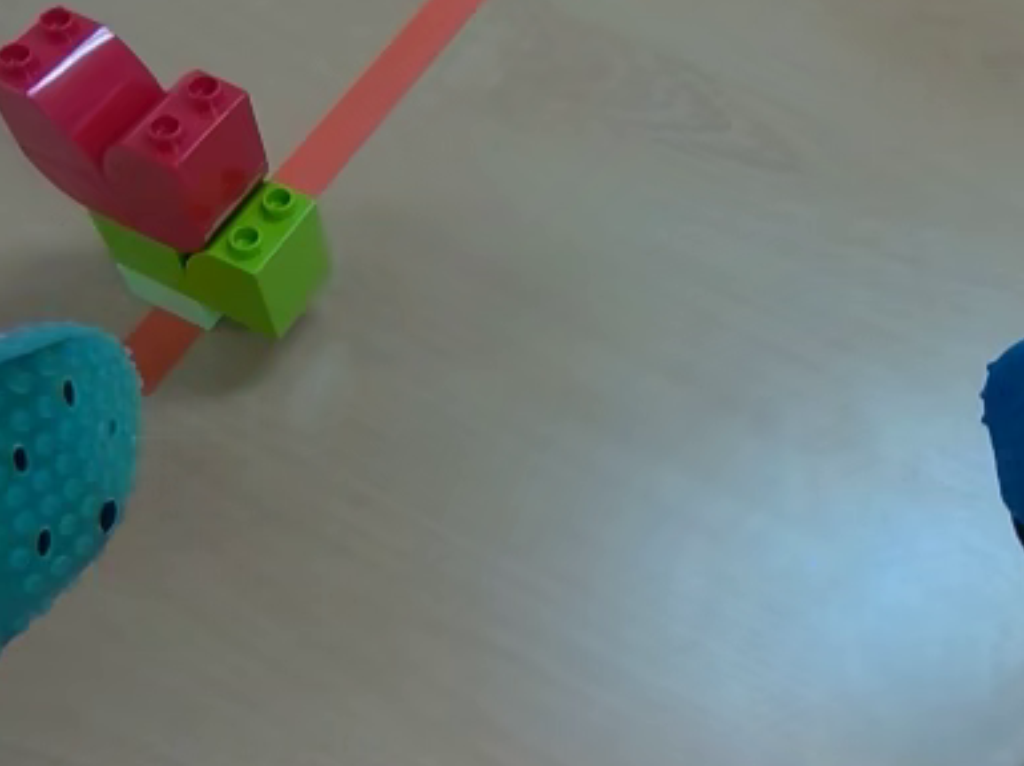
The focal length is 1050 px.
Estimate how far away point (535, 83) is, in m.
0.434
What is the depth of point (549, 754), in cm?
30.5
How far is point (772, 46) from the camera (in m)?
0.462
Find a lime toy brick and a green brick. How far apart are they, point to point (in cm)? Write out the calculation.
Lime toy brick: at (259, 272), depth ≈ 31.0 cm
Green brick: at (134, 248), depth ≈ 32.8 cm
Offset in the image plane ≈ 4.8 cm
Depth offset = 32.8 − 31.0 = 1.8 cm
Total distance = √(offset in the image plane² + depth offset²) = √(4.8² + 1.8²) = 5.1 cm
